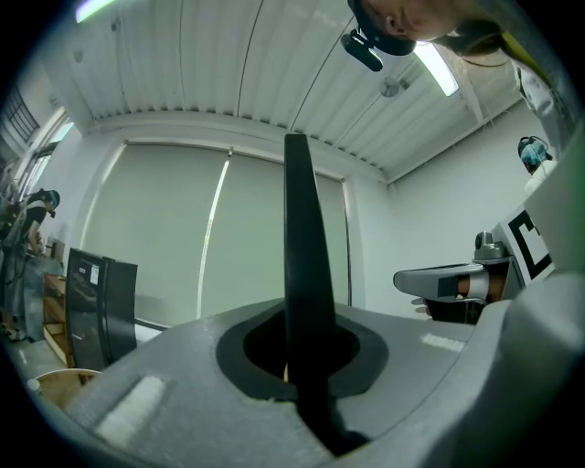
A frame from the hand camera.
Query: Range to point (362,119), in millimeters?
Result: Around 1346 mm.
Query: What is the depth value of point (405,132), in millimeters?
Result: Around 1353 mm.
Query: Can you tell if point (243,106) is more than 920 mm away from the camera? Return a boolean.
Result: True
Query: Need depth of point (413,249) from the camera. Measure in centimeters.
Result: Around 175.4 cm.
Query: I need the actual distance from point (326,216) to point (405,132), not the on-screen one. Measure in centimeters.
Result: Around 168.4 cm.
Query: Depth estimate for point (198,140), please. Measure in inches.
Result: Around 51.7 in.
